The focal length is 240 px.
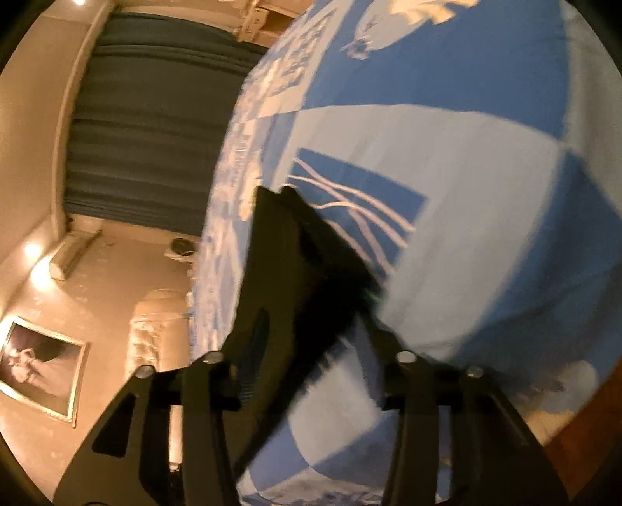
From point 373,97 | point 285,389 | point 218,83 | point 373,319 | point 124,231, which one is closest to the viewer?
point 373,319

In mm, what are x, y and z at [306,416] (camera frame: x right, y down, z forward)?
(-3, 115, 141)

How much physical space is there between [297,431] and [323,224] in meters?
0.16

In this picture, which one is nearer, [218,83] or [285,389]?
[285,389]

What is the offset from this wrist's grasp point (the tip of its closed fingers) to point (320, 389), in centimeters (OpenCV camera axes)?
(0.5, 4.9, 0.5)

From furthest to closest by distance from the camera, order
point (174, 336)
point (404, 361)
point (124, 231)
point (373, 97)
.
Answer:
point (124, 231) → point (174, 336) → point (373, 97) → point (404, 361)

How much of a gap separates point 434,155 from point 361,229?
2.19 inches

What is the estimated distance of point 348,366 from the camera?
0.12 metres

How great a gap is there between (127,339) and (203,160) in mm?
2230

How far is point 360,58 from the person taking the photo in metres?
0.14

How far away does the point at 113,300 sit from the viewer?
188.8 centimetres

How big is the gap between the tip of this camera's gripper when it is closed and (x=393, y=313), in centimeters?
4.8

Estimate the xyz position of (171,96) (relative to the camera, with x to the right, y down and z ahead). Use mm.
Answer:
(-1694, -1892, 2085)

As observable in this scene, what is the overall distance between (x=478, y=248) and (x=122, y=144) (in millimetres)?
3465

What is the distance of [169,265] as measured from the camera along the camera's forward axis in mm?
2669

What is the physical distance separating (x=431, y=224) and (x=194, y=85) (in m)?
3.22

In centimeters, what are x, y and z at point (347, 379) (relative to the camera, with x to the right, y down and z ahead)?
(2.0, 6.9, 11.7)

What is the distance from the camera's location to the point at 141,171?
2381 millimetres

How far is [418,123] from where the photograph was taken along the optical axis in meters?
0.10

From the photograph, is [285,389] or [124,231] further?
[124,231]

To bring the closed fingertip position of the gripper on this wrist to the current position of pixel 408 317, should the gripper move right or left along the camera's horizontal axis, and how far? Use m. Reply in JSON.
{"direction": "right", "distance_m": 0.039}

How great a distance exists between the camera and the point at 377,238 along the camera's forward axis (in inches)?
4.55

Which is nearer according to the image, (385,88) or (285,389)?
(385,88)

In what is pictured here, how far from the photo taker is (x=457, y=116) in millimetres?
76

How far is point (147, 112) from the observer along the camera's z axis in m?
2.05

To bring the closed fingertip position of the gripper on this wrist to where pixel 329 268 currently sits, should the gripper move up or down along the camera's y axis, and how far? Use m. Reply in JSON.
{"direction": "up", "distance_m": 0.029}

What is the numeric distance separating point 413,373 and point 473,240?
0.05 metres
